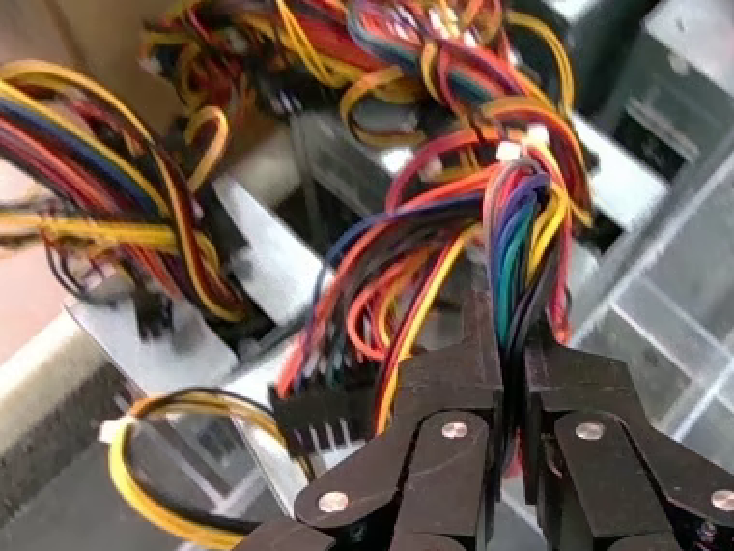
the spot at (286,329) observed depth (inches): 13.0
the spot at (360,478) depth (from camera) (inches): 4.2
depth offset the spot at (601,53) relative to the spot at (423,536) (inches): 12.8
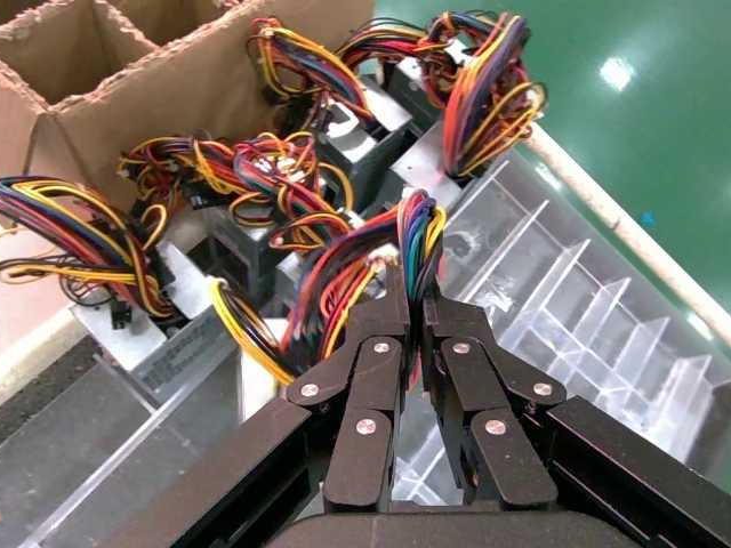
the spot at (490,251) observed depth (inches): 24.7
the spot at (610,385) depth (from camera) (inches): 24.0
depth offset the spot at (89,491) relative to the spot at (87,301) (inches): 3.6
